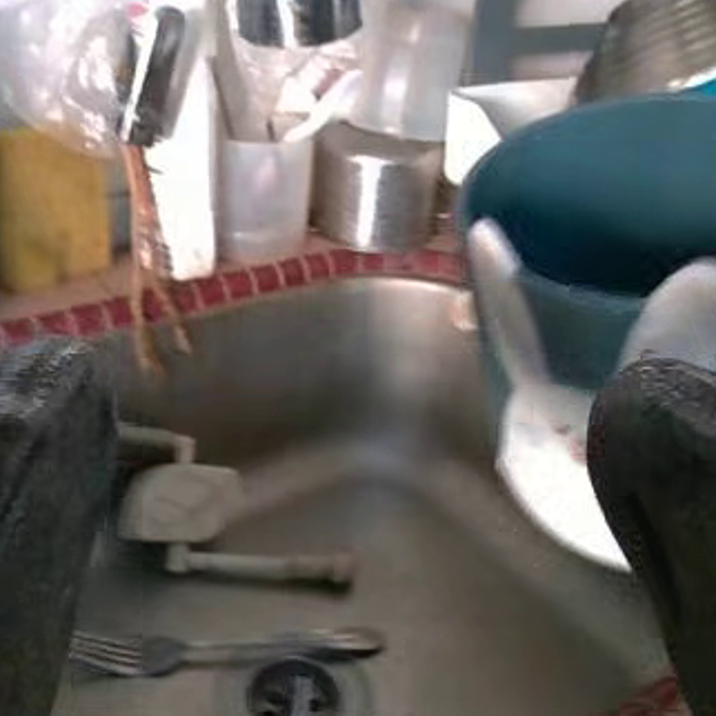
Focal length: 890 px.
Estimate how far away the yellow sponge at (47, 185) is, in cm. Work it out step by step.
Physical size ~ 8.9 cm
Edge pixels: (41, 132), (58, 280)
Size in the image = sqrt((58 - 41)**2 + (280 - 132)**2) = 149 px
Depth = focal length * physical size / size in the image = 890 * 8.9 / 149 = 53.2 cm
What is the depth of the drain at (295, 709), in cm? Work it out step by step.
Physical size ~ 8.1 cm
Edge pixels: (219, 709), (370, 709)
Size in the image = 370 - 219 = 151 px
Depth = focal length * physical size / size in the image = 890 * 8.1 / 151 = 47.7 cm
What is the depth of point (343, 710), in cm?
47.6
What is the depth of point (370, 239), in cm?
60.8
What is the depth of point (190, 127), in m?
0.505
